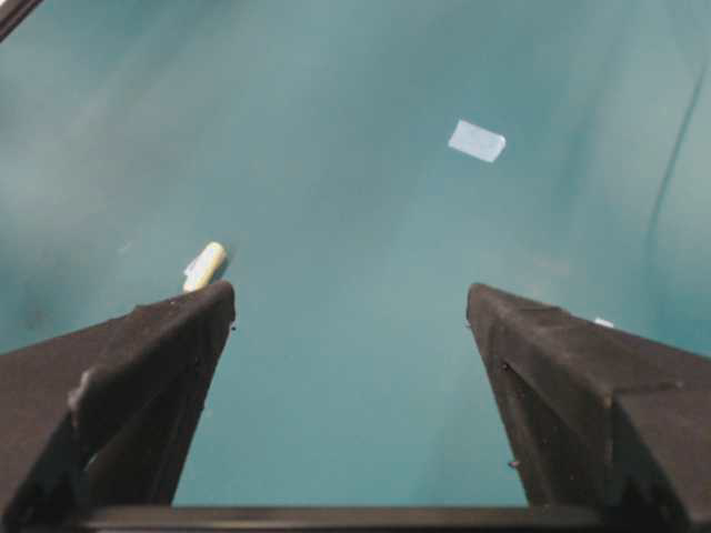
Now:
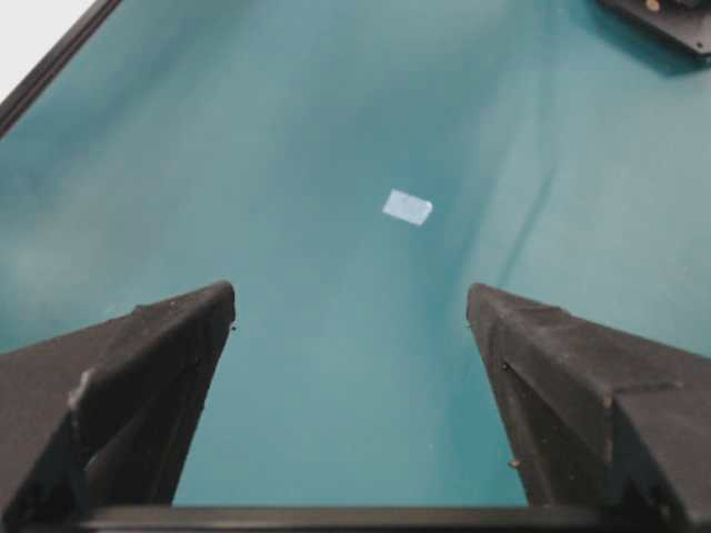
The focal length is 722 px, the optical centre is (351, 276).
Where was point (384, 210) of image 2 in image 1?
[450, 144]
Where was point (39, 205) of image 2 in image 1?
[44, 124]
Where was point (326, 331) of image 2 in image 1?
[380, 283]
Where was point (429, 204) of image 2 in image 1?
[502, 139]
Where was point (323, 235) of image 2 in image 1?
[379, 171]
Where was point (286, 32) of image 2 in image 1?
out of view
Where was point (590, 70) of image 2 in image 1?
out of view
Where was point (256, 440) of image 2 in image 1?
[297, 409]
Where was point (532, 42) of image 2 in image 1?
out of view
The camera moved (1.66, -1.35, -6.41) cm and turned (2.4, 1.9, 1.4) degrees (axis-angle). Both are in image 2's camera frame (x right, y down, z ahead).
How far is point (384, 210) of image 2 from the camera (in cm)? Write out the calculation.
Same point in image 1: (450, 144)
Lens distortion: small
Corrected for the turn = (450, 144) rotated by (-2.4, -1.9, -1.4) degrees = (422, 173)
Shift in x = 422 - 384 = 38 px
Pixels from centre = 422 - 351 = 71 px
Depth = (focal length × move right - pixels from centre × move ahead) / shift = (722 × 1.66 - 71 × (-6.41)) / 38 = (1198.52 - (-455.11)) / 38 = 1653.63 / 38 = 43.5 cm
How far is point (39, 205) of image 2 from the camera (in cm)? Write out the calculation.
Same point in image 1: (44, 124)
Lens distortion: small
Corrected for the turn = (44, 124) rotated by (-2.4, -1.9, -1.4) degrees = (15, 161)
Shift in y = 161 - 205 = -44 px
Pixels from centre = 161 - 276 = -115 px
Depth = (focal length × move down - pixels from centre × move ahead) / shift = (722 × (-1.35) - (-115) × (-6.41)) / (-44) = (-974.7 - 737.15) / (-44) = -1711.85 / (-44) = 38.9 cm
